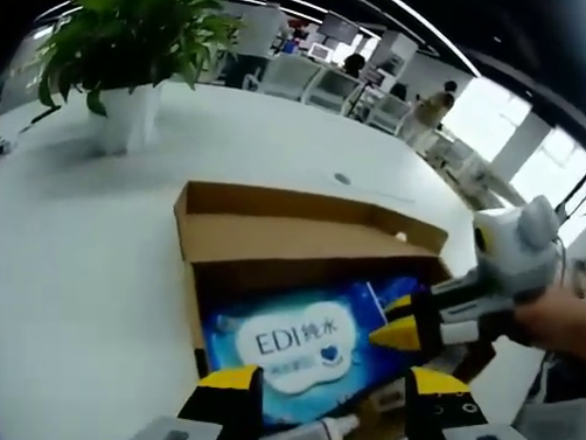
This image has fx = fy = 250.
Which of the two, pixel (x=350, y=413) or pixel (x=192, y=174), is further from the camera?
pixel (x=192, y=174)
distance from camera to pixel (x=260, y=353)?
0.179 metres
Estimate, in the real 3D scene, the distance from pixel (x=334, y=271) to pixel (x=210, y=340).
0.129 metres
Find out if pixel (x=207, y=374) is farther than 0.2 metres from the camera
no
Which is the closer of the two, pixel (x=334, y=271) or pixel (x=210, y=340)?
pixel (x=210, y=340)
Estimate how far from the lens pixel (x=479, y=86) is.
3.621 metres
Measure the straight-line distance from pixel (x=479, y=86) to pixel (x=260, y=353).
6.055 metres
